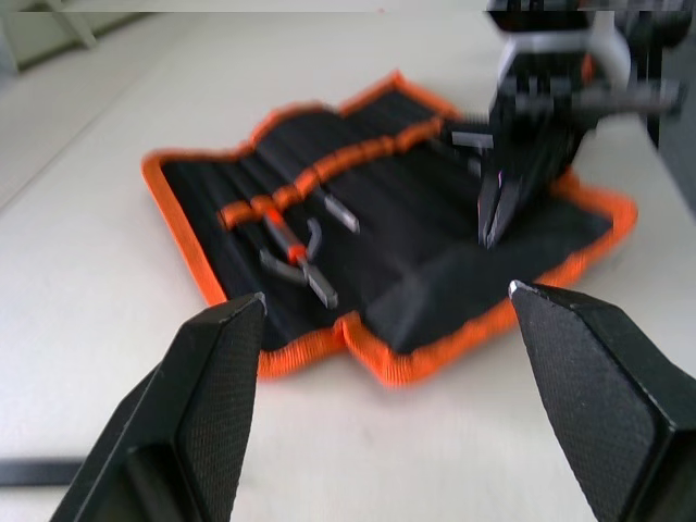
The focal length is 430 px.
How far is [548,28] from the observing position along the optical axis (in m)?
0.207

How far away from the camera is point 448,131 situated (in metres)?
0.254

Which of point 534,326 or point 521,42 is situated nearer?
point 534,326

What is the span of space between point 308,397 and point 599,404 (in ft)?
0.333

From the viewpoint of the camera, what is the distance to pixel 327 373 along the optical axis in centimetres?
15.6

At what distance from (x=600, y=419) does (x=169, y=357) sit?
2.74 inches

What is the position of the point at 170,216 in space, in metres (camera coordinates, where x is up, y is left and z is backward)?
(0.022, 0.089, -0.213)

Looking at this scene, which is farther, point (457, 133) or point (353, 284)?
point (457, 133)

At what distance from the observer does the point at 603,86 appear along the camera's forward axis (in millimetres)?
196

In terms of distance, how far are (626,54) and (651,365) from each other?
23.0 cm

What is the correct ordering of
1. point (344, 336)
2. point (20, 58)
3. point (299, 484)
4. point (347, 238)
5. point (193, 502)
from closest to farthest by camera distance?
point (193, 502) < point (299, 484) < point (344, 336) < point (347, 238) < point (20, 58)

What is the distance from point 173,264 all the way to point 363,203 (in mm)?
96

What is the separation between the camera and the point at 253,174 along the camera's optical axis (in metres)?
0.243

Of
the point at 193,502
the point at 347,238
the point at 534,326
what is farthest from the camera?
the point at 347,238

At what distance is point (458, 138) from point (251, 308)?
19.5cm

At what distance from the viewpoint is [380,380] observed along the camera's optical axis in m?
0.154

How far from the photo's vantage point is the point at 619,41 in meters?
0.223

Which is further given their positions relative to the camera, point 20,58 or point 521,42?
point 20,58

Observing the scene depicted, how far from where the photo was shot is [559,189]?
21.3 centimetres

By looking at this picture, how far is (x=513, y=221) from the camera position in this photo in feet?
0.650

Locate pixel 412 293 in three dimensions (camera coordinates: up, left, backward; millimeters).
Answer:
(-13, -26, -173)

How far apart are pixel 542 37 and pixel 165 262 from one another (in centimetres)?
21.4

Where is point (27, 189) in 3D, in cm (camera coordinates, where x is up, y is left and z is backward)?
(4.1, 18.6, -24.6)
